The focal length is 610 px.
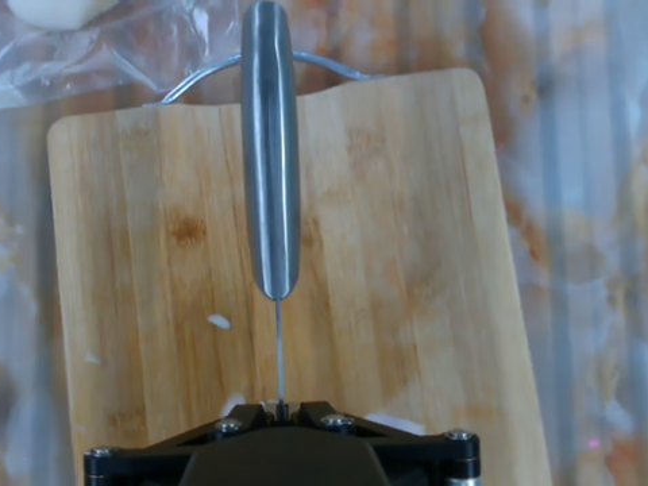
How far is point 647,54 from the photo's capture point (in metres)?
0.363

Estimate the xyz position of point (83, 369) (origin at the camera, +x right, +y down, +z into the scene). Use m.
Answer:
(-0.124, 0.065, 0.308)

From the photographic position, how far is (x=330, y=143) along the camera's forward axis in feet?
1.081

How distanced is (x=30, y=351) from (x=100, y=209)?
0.088 metres

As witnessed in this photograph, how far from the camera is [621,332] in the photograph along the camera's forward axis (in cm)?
34.4

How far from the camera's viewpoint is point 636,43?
1.194 feet

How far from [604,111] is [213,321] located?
0.249 m

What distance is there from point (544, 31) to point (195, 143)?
21.1 cm

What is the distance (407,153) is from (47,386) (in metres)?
0.231

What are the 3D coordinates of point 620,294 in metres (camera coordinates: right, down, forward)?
(0.162, 0.029, 0.346)

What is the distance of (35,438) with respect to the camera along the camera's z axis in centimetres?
31.9

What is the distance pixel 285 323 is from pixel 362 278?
1.84 inches

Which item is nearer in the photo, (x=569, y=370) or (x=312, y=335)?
(x=312, y=335)

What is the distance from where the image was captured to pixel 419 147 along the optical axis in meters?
0.332

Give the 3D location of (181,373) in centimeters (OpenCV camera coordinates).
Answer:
(-7.3, 6.7, 31.0)

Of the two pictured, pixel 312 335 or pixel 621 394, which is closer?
pixel 312 335

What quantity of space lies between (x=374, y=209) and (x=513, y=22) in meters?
0.141

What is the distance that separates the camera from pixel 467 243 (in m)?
0.327

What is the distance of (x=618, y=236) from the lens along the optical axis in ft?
1.149

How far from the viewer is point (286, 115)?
164mm

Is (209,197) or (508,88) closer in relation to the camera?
(209,197)
